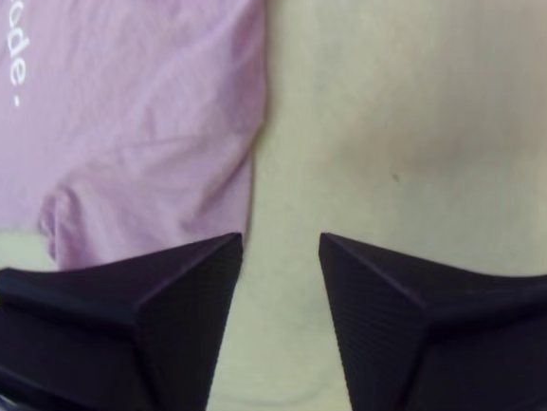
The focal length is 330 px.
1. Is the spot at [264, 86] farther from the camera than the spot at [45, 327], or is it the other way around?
the spot at [264, 86]
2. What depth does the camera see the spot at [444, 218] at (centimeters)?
14.1 cm
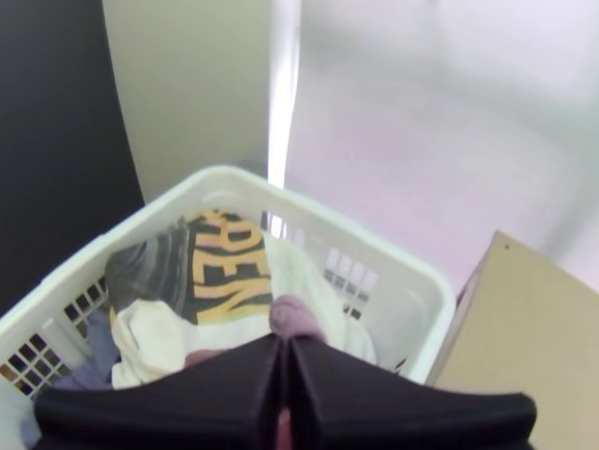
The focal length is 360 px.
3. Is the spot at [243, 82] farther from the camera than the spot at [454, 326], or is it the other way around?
the spot at [243, 82]
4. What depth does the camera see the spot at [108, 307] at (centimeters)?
43.8 cm
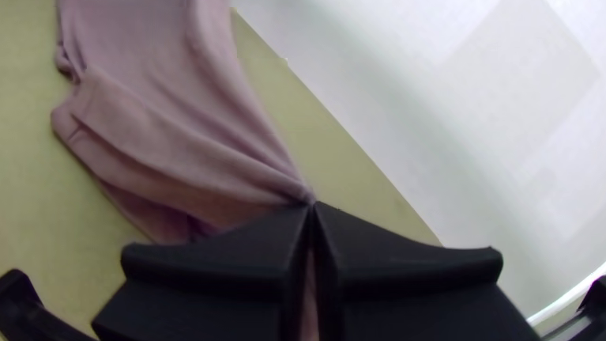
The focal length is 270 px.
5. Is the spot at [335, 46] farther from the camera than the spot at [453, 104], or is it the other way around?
the spot at [335, 46]
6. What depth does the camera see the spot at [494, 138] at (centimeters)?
44.7 cm
